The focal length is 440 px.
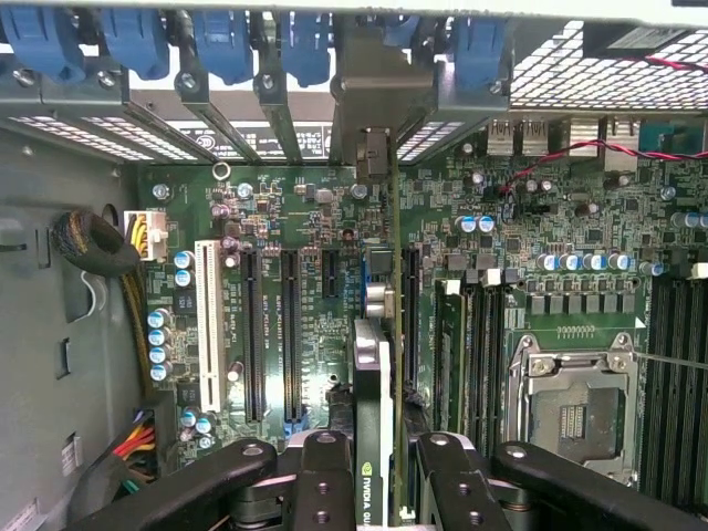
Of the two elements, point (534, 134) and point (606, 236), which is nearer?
point (534, 134)

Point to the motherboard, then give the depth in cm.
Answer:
[322, 220], 22.6 cm

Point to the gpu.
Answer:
[374, 365]

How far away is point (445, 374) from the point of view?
234mm

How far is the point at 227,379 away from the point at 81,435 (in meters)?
0.069

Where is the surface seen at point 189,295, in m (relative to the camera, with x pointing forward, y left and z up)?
(0.220, 0.083, -0.013)

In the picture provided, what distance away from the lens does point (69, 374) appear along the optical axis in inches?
6.67

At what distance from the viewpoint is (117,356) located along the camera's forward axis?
0.207 meters

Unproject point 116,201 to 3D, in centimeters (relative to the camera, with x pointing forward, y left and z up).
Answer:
(20.7, 11.3, 3.3)

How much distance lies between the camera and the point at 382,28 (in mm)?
107

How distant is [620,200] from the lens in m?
0.236

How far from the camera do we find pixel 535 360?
0.781 feet

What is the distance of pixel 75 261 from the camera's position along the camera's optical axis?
158 mm

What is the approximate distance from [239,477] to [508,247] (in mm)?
188

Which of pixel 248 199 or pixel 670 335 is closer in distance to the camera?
pixel 248 199

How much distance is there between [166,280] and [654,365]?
0.271 metres

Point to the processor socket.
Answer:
[575, 410]

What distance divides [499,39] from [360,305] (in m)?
0.152

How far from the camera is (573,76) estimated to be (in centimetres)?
15.1

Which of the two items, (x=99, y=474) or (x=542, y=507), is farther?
(x=99, y=474)
